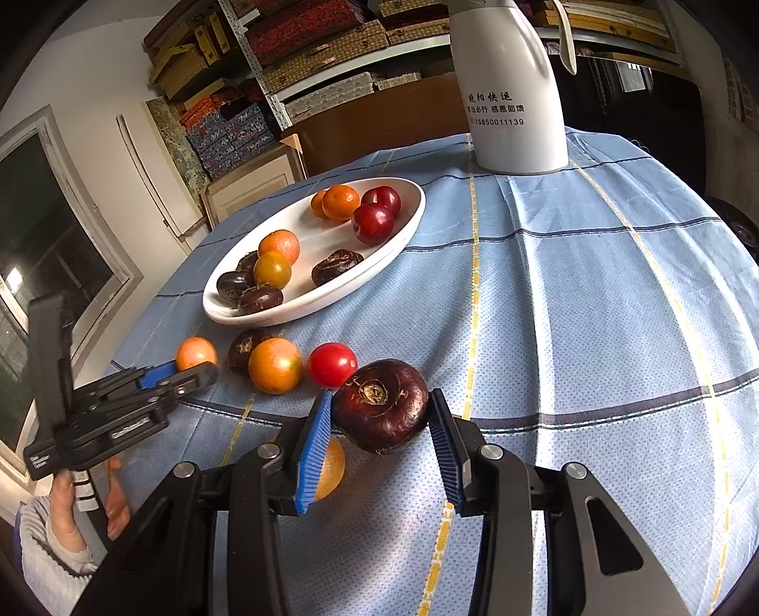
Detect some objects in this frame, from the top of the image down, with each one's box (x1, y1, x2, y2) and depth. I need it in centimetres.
wooden chair: [283, 73, 468, 175]; 88.8 cm
blue patterned box: [187, 111, 226, 154]; 109.2 cm
blue patterned box: [228, 115, 270, 148]; 113.3 cm
blue patterned box: [237, 131, 275, 162]; 118.9 cm
blue patterned box: [199, 136, 236, 163]; 116.7 cm
blue patterned box: [204, 152, 243, 180]; 125.3 cm
white oval plate: [203, 178, 426, 326]; 33.3 cm
red cherry tomato: [361, 186, 401, 218]; 27.2 cm
red cherry tomato: [306, 343, 358, 389]; 16.8 cm

